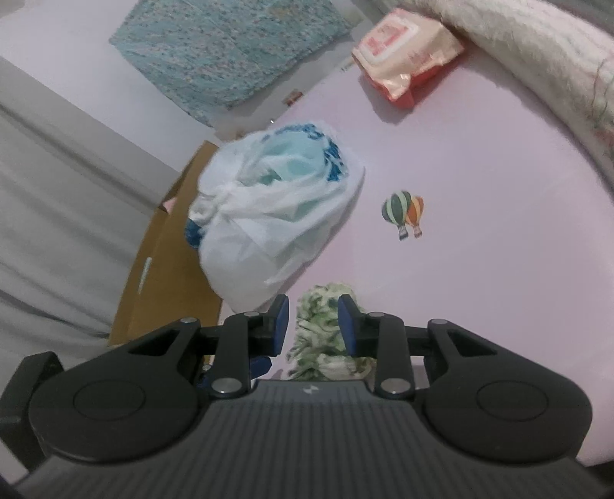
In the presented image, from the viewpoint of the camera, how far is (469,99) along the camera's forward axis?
0.210 metres

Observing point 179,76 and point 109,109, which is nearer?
point 109,109

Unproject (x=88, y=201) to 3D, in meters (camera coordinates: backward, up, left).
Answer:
(-1.316, 0.199, 1.313)

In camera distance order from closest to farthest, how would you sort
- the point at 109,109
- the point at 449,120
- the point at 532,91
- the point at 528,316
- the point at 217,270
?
the point at 528,316
the point at 532,91
the point at 449,120
the point at 217,270
the point at 109,109

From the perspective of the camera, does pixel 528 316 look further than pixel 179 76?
No

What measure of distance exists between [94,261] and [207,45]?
146.0 cm

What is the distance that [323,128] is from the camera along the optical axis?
30.2 centimetres

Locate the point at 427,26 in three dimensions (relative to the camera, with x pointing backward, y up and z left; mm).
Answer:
(-234, 228, -126)

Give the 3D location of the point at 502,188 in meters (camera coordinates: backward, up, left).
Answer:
(-0.159, 0.031, -0.126)

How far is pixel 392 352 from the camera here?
71mm

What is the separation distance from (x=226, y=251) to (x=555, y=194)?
0.277m

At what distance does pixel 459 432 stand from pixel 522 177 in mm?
171

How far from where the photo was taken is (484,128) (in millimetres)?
188

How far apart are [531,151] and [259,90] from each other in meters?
1.874

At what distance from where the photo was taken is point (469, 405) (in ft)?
0.148

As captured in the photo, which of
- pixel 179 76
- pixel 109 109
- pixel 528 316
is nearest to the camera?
pixel 528 316

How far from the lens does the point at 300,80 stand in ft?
5.485

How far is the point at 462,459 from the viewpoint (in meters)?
0.032

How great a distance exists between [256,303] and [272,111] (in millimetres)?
1805

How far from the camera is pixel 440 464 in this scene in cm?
3.3

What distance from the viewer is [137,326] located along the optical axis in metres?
0.296

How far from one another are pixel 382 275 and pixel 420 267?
1.33 inches

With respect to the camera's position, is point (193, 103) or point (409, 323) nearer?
point (409, 323)
